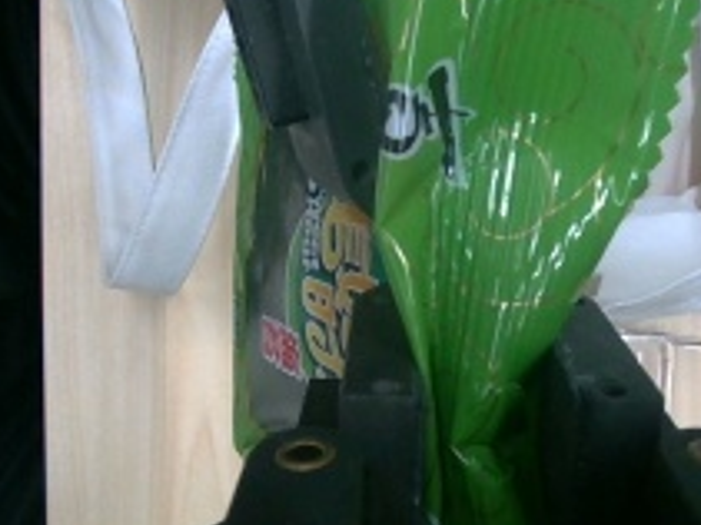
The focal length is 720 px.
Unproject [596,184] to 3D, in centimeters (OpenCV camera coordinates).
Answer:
(2.7, -0.9, 7.8)

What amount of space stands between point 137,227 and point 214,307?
6.9 cm

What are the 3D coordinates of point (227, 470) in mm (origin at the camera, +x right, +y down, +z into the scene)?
(-52, 90, 312)

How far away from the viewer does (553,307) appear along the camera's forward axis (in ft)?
0.266

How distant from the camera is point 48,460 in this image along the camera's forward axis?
12.12 inches

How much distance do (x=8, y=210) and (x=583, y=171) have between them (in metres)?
0.334

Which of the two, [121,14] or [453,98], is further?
[121,14]

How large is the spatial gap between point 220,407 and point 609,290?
0.551 ft

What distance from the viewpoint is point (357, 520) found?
6.0cm

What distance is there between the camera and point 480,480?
0.265 ft

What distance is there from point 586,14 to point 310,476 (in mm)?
54

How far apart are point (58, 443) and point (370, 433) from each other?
271 mm

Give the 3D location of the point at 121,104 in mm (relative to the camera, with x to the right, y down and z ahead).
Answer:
(-94, -65, 309)

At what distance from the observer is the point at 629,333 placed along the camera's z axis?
0.322 metres

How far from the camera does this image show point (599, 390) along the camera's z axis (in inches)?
2.88

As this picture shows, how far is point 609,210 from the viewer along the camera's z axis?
0.258 ft

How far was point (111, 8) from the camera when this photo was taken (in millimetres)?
310

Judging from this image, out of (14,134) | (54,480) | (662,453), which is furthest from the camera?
(14,134)

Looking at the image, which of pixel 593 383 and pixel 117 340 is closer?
pixel 593 383

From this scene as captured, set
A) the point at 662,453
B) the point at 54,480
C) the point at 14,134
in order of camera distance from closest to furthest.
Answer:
the point at 662,453 < the point at 54,480 < the point at 14,134

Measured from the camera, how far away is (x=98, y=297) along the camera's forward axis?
0.310 meters

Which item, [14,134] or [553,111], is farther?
[14,134]
